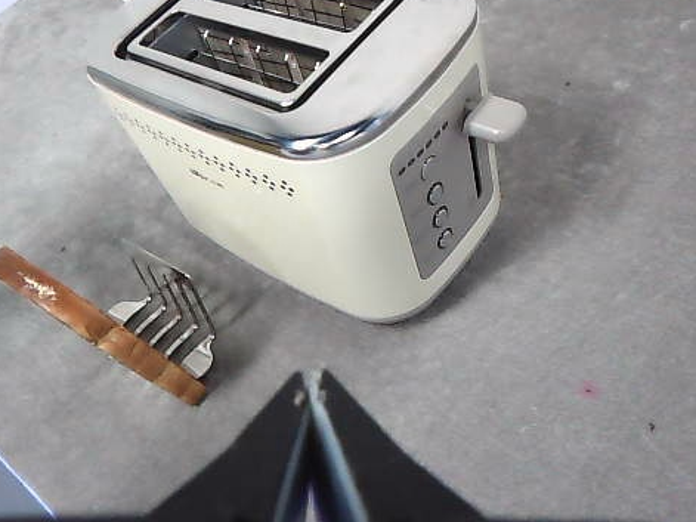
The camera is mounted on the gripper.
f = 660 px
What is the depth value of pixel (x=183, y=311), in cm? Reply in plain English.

Close to 50.2 cm.

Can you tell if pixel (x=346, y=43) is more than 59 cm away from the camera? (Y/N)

N

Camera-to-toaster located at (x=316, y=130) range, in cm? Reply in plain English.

Roughly 32.2 cm.

